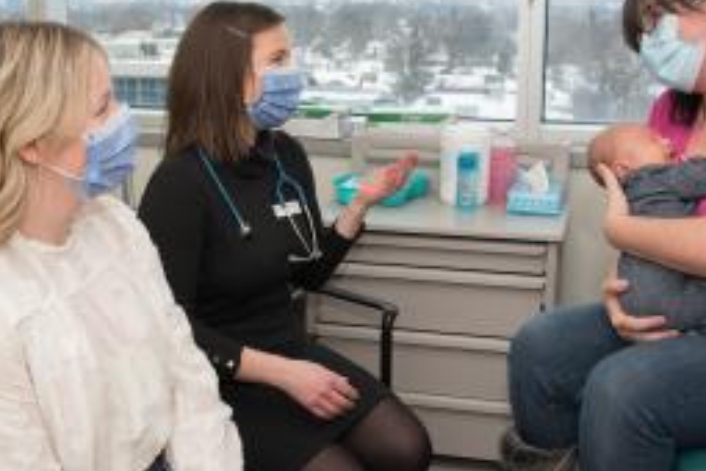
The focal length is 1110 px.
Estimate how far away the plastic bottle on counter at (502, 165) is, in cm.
280.9
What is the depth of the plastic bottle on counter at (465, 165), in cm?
273.0
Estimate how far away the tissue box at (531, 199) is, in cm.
262.5
